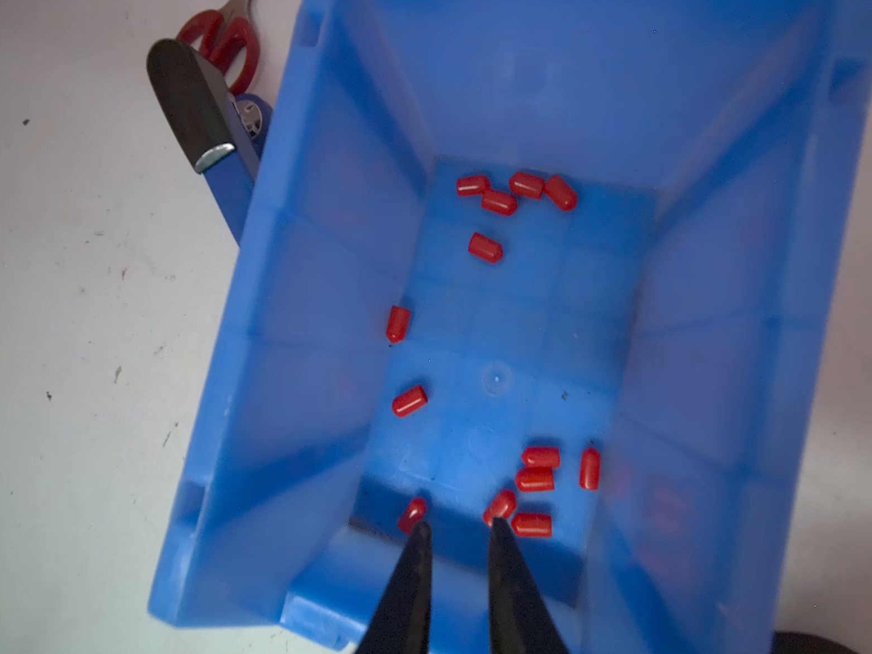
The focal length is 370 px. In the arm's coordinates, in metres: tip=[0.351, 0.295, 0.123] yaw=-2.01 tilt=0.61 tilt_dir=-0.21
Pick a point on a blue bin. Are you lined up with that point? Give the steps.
Blue bin: pixel (323, 282)
Going straight down, the gripper lands at: (498, 454)
Gap right in the image: about -0.063 m
Gap up in the image: about 0.072 m
Image right, in the arm's axes = (cos(yaw), sin(yaw)) = (cos(-2.01), sin(-2.01)) = (-0.425, -0.905)
Image up, in the arm's axes = (-sin(yaw), cos(yaw)) = (0.905, -0.425)
Move = gap right * image right + gap up * image up = -0.063 * (-0.425, -0.905) + 0.072 * (0.905, -0.425) = (0.092, 0.026) m
New position = tip + move = (0.351, 0.295) + (0.092, 0.026) = (0.443, 0.321) m
Distance to move = sqrt(0.092^2 + 0.026^2) = 0.096 m
Lined up (within 0.02 m)? 0.096 >= 0.02, so no
